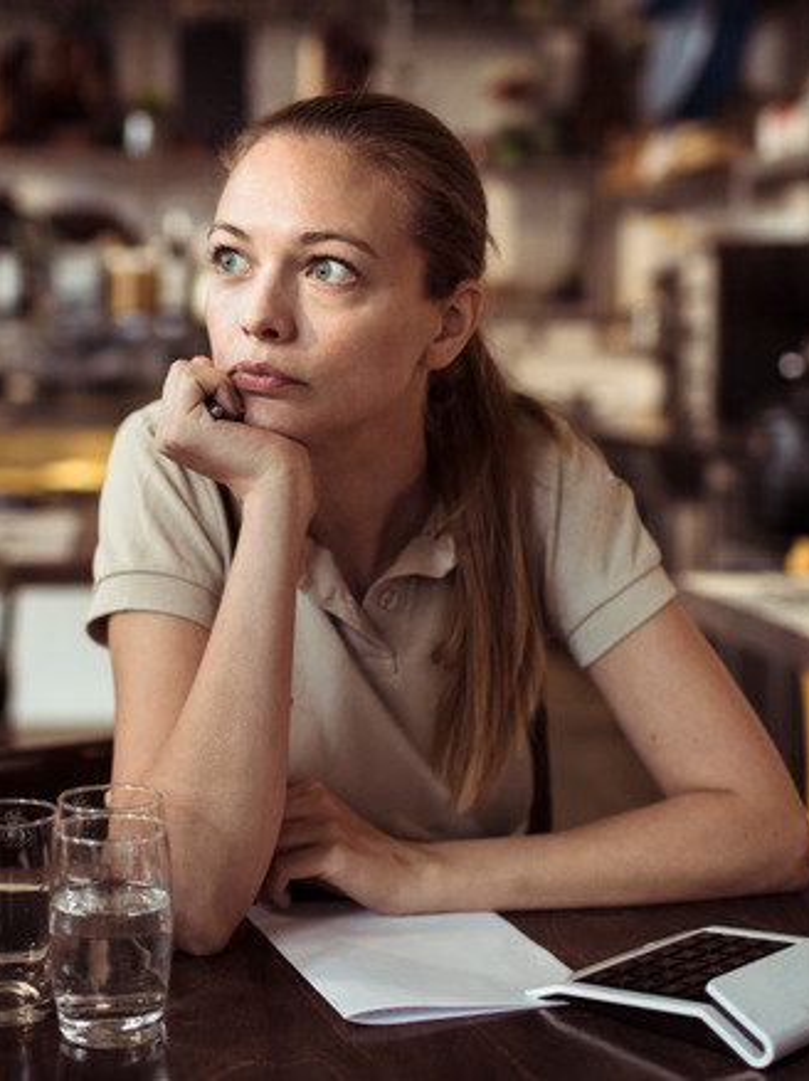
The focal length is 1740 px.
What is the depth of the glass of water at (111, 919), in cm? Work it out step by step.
Edges: (110, 786), (110, 1050)
Real size ≈ 16.2 cm
Size in pixels = 1050 − 786 = 264 px
Depth = focal length × real size ÷ size in pixels = 1740 × 16.2 ÷ 264 = 106.8 cm
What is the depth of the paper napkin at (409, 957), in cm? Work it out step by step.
Edges: (278, 953), (571, 969)
Real size ≈ 20.6 cm
Size in pixels = √((571 − 278)² + (969 − 953)²) = 293 px
Depth = focal length × real size ÷ size in pixels = 1740 × 20.6 ÷ 293 = 122.3 cm
